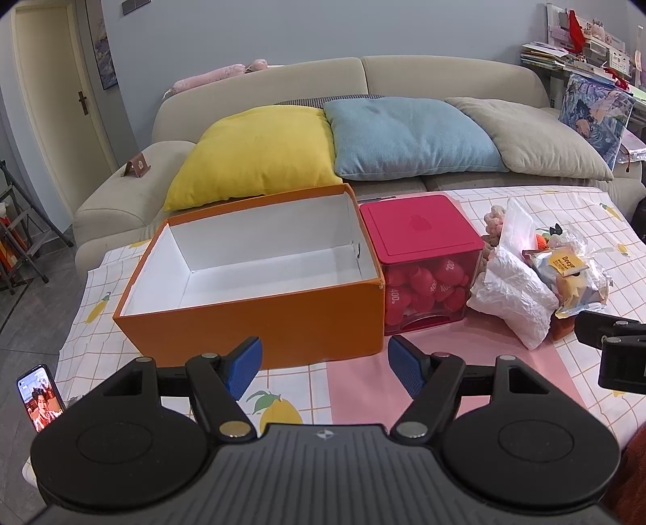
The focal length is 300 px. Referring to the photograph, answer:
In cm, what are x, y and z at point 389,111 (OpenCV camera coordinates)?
(16.9, -41.9, 70.1)

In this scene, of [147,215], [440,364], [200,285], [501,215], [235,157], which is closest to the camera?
[440,364]

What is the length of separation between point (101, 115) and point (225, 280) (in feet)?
9.291

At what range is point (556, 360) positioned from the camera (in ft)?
0.928

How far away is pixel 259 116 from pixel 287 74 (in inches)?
19.94

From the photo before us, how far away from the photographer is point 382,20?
1026 millimetres

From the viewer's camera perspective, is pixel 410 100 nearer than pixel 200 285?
No

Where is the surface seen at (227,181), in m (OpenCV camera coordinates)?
(-0.216, -0.197, 0.620)

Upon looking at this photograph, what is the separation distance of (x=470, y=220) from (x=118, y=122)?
290.5cm

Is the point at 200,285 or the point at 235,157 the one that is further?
the point at 235,157

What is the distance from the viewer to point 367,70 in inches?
41.92

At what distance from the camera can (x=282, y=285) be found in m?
0.445

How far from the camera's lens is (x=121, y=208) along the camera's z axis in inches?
27.49

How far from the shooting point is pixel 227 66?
1142 millimetres

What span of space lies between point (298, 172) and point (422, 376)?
0.567 m

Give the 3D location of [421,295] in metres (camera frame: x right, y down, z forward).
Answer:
(0.108, 0.027, 0.326)

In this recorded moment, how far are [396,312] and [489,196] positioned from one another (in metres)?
0.393

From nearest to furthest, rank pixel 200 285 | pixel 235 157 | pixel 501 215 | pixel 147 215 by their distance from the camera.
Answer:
pixel 501 215 < pixel 200 285 < pixel 235 157 < pixel 147 215

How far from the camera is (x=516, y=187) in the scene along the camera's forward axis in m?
0.594

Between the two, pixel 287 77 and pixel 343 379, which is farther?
pixel 287 77

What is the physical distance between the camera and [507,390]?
6.9cm

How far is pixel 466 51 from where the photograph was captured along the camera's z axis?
1103 mm

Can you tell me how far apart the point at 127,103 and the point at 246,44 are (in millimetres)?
717
